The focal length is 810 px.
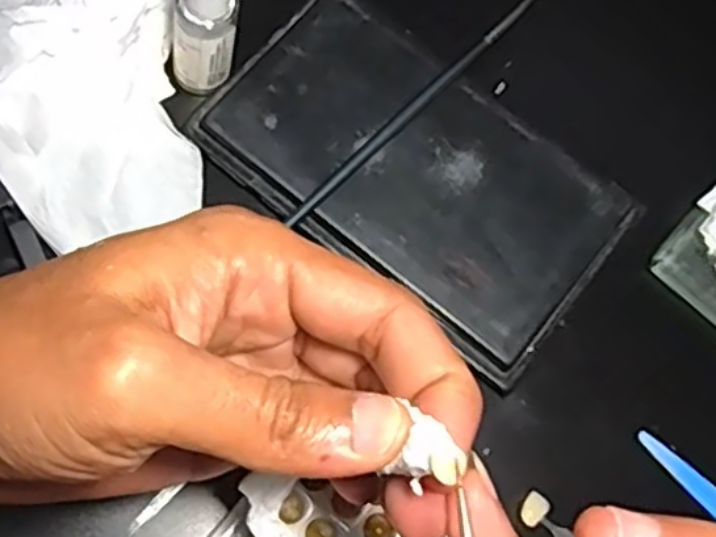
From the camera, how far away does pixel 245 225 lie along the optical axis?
19.2 centimetres

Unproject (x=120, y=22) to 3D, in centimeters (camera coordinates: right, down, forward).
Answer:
(-9.0, -9.3, 29.7)

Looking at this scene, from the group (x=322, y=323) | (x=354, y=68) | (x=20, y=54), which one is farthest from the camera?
(x=354, y=68)

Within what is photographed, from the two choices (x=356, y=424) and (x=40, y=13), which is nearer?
(x=356, y=424)

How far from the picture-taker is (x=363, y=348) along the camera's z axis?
0.197 m

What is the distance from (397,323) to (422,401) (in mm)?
18

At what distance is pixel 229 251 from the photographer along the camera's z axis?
7.30 inches

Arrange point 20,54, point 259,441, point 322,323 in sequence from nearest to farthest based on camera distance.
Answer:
1. point 259,441
2. point 322,323
3. point 20,54

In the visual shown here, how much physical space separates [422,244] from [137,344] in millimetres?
165

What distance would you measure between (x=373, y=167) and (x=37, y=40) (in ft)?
0.436

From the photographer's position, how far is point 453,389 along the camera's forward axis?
7.27 inches

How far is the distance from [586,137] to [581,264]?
0.526 feet

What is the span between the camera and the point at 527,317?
304 mm

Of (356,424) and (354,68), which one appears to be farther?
(354,68)

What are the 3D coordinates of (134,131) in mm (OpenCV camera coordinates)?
(-85, -52, 298)

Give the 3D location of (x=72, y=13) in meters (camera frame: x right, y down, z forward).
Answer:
(-0.107, -0.096, 0.292)

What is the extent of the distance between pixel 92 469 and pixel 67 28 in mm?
190

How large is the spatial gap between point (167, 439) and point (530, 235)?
0.189 m

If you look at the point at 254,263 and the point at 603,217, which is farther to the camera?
the point at 603,217

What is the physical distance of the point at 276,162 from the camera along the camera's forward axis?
30.3 cm

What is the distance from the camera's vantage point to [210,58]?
0.294 m

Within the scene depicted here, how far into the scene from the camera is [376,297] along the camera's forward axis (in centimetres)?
19.1

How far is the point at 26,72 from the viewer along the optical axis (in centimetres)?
27.8
